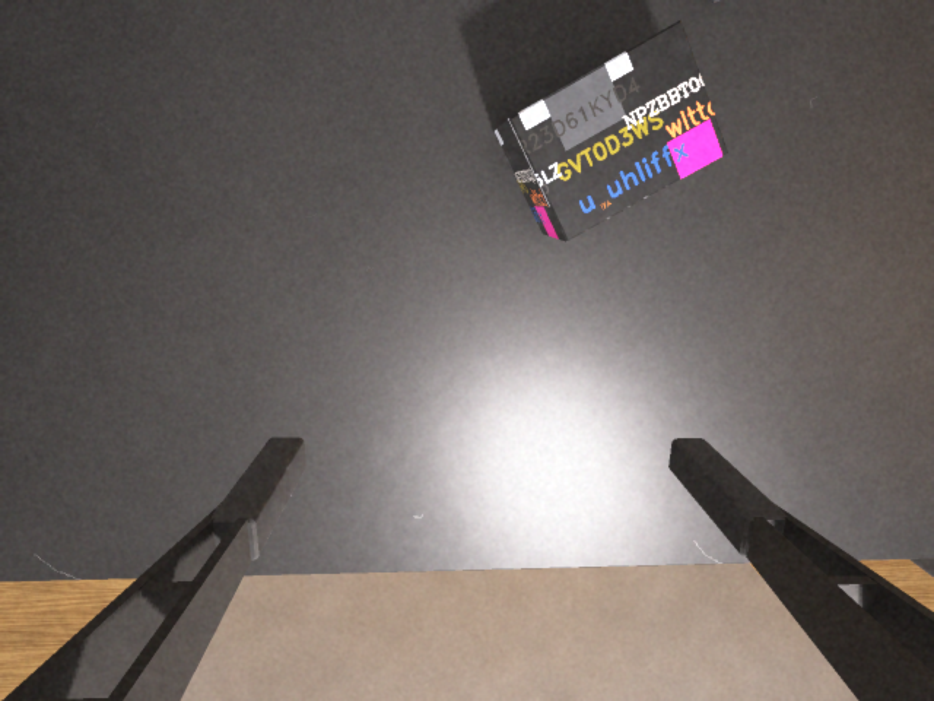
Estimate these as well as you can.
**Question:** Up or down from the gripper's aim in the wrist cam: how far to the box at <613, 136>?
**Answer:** Up by 7.8 centimeters.

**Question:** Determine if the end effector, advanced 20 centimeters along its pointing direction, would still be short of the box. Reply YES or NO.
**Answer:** NO.

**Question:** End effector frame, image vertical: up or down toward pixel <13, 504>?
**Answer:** Down.

